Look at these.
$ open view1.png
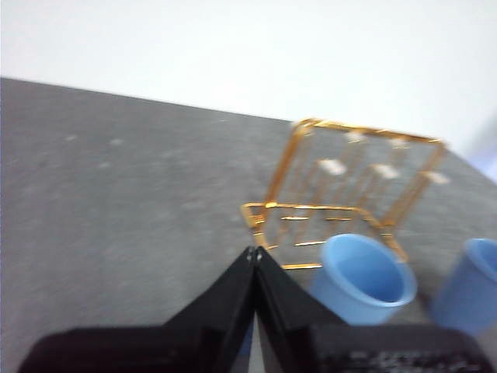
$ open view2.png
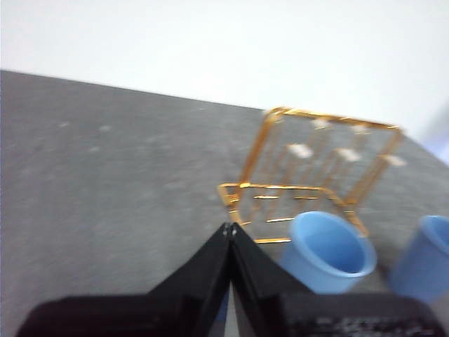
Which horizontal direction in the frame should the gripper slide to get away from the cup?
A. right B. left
B.

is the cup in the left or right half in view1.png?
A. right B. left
A.

